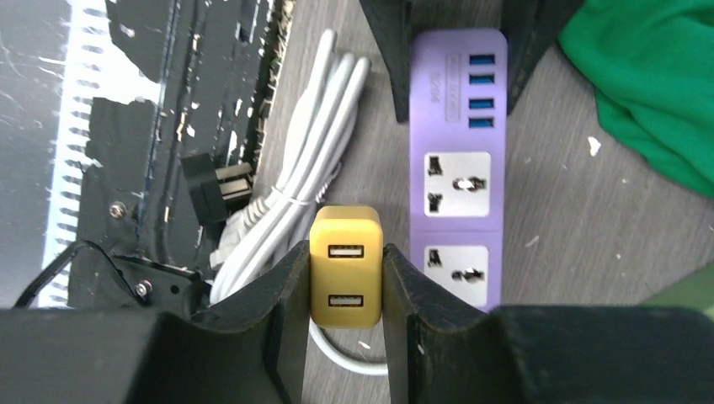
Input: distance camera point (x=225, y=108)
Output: Approx. 22.7cm.
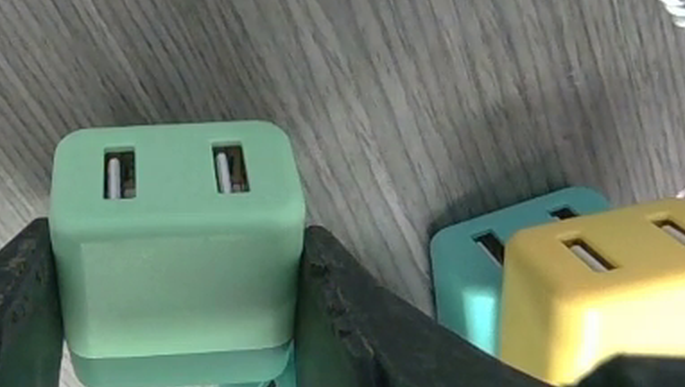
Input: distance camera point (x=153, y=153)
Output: Approx. 12.3cm.
